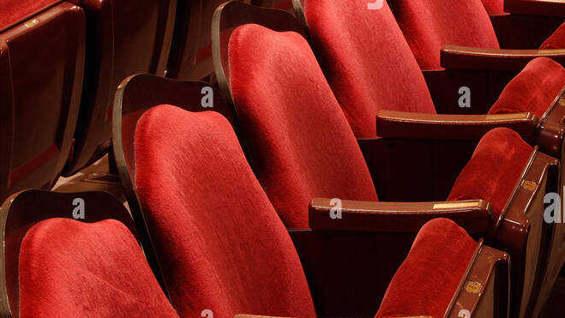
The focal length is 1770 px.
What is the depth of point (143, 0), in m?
4.317
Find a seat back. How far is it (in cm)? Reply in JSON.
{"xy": [206, 213], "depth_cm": 311.0}
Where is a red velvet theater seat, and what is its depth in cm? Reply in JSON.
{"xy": [419, 124], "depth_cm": 377.7}
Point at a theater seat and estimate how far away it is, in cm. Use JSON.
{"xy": [268, 264], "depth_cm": 325.3}
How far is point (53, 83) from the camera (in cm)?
398.1
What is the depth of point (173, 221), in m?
3.011
